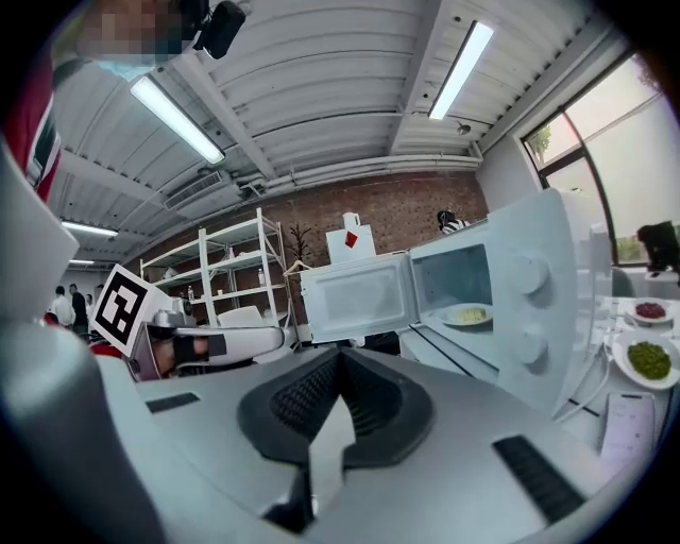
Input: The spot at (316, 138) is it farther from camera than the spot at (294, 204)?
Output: No
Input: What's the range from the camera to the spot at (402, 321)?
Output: 0.44 metres
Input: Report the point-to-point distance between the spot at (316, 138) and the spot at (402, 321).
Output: 2.33 metres
